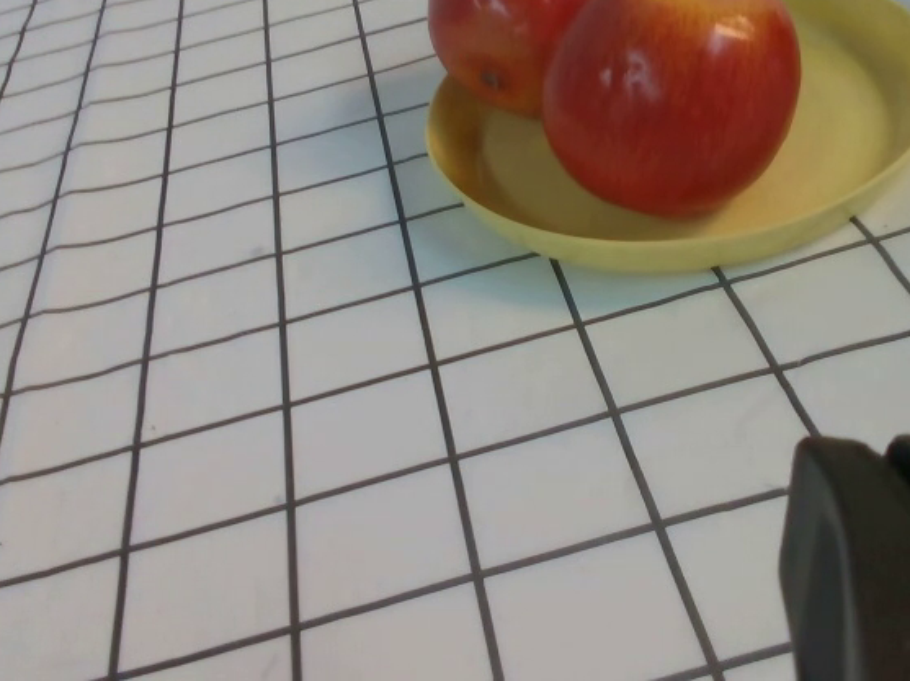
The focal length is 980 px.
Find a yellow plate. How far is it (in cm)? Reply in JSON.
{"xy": [874, 67], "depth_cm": 36.7}
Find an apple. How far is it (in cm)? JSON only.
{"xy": [670, 93], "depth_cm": 28.8}
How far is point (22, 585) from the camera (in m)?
0.282
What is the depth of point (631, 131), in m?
0.297
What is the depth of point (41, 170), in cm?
44.9
